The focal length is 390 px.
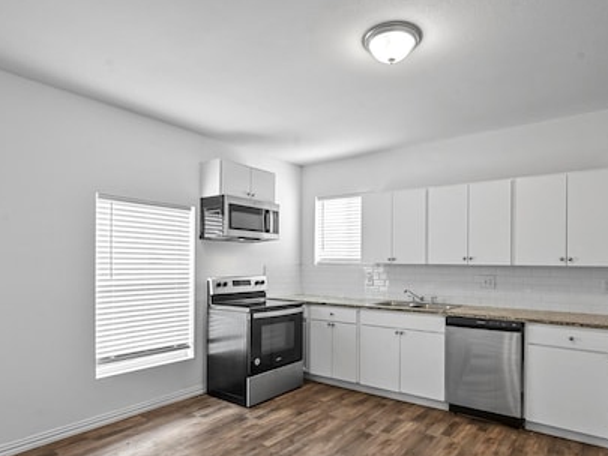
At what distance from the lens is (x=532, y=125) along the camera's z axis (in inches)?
142

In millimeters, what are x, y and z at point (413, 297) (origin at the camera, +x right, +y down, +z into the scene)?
(1227, 780, 4193)

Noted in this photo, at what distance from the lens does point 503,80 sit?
2.81m

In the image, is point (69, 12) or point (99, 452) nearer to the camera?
point (69, 12)

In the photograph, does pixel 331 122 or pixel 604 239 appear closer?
pixel 604 239

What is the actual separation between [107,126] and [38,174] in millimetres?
685

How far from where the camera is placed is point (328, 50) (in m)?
2.57

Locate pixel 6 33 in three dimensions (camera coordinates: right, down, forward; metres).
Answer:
(-1.68, -1.10, 2.57)

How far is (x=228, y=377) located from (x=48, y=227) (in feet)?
6.40

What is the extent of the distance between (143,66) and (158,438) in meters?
2.68

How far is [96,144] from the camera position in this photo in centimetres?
347

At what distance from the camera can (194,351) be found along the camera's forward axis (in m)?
3.95

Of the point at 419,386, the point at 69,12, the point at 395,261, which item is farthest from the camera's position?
the point at 395,261

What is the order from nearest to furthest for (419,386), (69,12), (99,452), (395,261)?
(69,12) < (99,452) < (419,386) < (395,261)

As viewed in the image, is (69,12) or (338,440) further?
(338,440)

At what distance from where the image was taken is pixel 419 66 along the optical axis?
270 cm

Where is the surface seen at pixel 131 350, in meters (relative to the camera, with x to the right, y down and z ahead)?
(-1.49, 1.09, 3.54)

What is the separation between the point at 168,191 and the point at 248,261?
118cm

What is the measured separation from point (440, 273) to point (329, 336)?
1374 millimetres

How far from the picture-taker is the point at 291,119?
3757 millimetres

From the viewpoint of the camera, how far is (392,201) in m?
4.18

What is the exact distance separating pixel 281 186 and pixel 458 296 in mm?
2543

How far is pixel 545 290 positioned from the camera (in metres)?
3.38
